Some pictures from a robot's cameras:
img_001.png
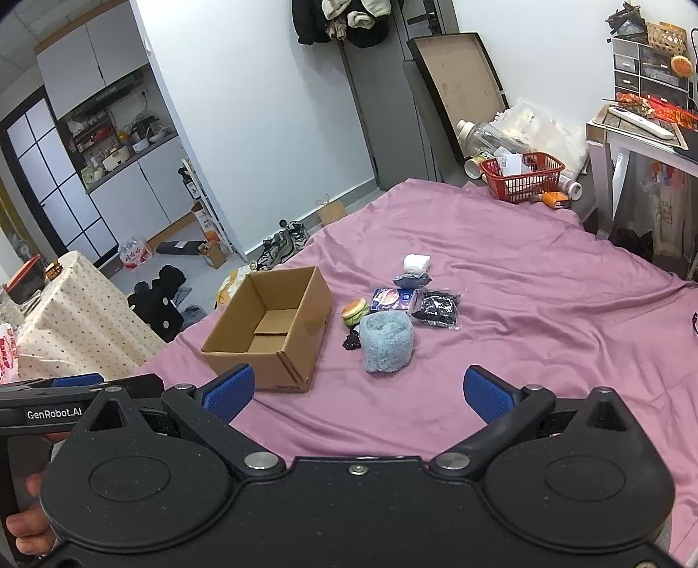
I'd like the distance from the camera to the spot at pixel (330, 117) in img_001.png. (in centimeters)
155.2
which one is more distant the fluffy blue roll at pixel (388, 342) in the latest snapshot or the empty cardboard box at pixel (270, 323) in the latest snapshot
empty cardboard box
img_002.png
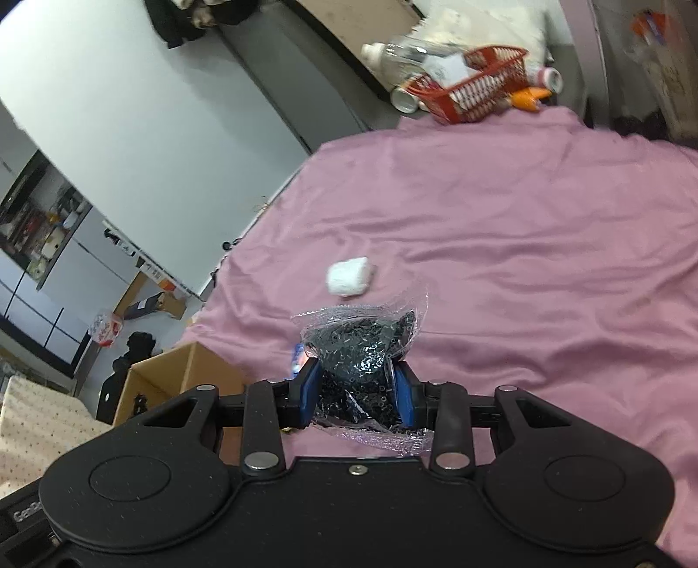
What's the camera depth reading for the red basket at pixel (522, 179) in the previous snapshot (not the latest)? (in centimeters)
65.3
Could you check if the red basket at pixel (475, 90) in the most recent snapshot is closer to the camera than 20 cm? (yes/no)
no
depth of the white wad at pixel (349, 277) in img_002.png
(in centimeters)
33.2
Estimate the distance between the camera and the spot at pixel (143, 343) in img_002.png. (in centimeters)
142.6
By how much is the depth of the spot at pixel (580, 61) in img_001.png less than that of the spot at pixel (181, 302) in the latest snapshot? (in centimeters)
87.5
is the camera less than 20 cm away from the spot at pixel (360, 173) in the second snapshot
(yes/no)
no
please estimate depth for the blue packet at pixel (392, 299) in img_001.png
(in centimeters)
53.3
